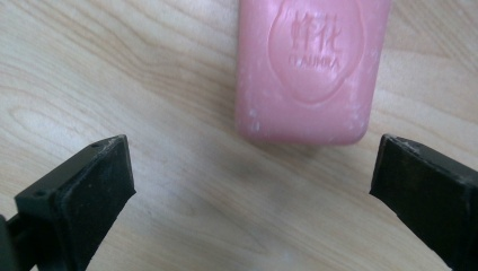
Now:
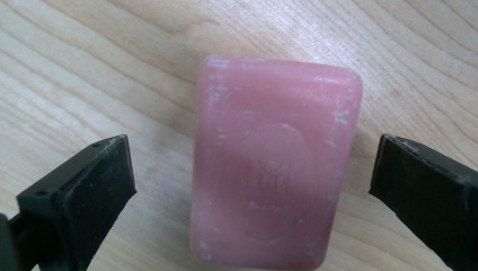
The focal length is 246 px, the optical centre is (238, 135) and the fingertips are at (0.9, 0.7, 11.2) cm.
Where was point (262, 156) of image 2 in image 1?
[309, 8]
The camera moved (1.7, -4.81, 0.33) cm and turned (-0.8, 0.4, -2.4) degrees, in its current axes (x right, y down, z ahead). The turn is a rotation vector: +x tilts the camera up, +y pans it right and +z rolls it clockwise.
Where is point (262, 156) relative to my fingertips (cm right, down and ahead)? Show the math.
Same point in image 1: (309, 8)
Lens distortion: small
With the camera's turn undone = (309, 8) rotated by (0.8, -0.4, 2.4) degrees = (313, 7)
Disparity in y = 7 − 156 = -149 px
Pixels from centre = 7 − 135 = -128 px
Depth = (focal length × move down − pixels from centre × move ahead) / disparity = (246 × (-4.81) − (-128) × 0.33) / (-149) = (-1183.26 − (-42.24)) / (-149) = -1141.02 / (-149) = 7.7 cm
Right of the camera = (x − centre x) × depth / focal length = (262 − 238) × 7.7 / 246 = 0.8 cm
Down from the camera = (y − centre y) × depth / focal length = (156 − 135) × 7.7 / 246 = 0.7 cm
From the fingertips = (right, down, depth) − fingertips = (0.8, 0.7, 7.7) − (0.9, 0.7, 11.2) = (-0.1, 0.0, -3.5) cm
Between the fingers? maybe
